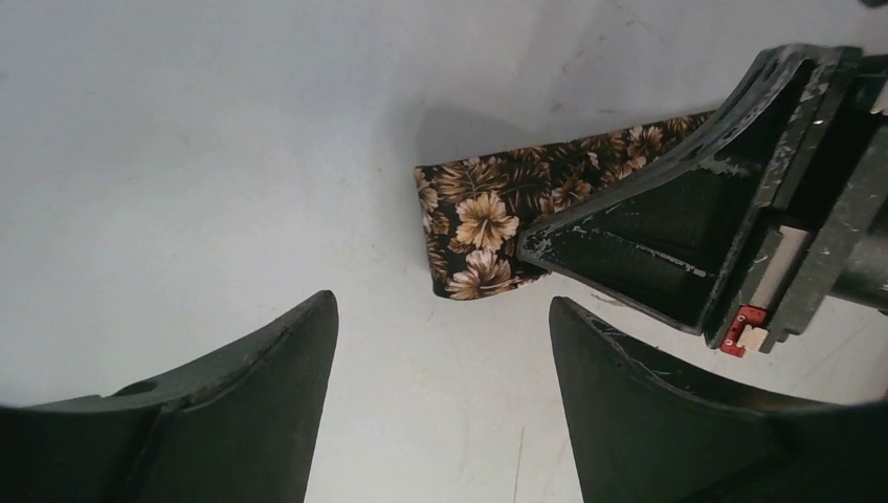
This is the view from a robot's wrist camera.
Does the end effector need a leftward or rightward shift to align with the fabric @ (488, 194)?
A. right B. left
A
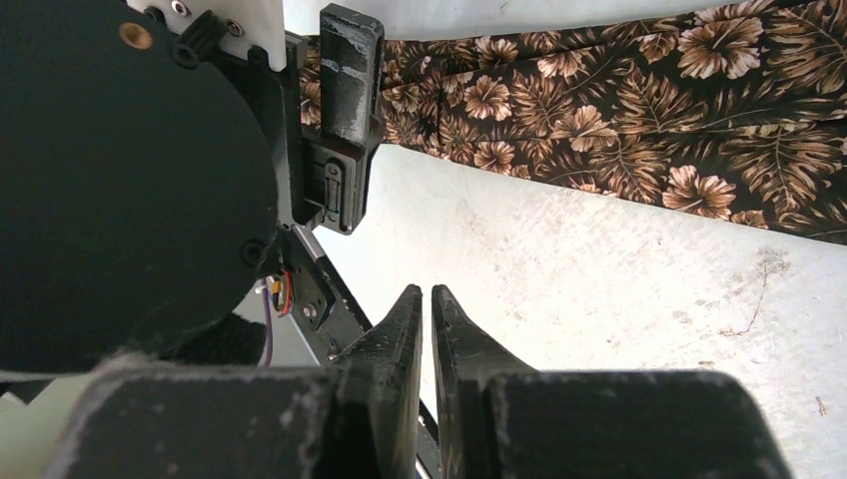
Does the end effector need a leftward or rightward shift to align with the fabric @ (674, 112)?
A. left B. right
B
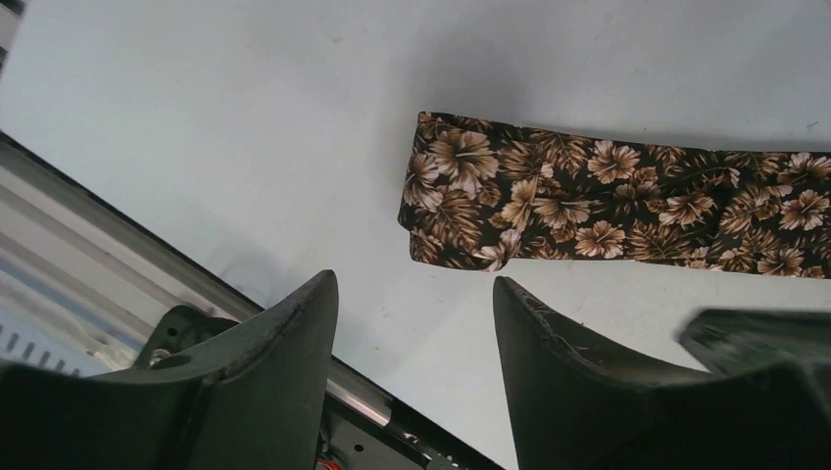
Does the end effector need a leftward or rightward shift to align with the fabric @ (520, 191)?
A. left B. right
B
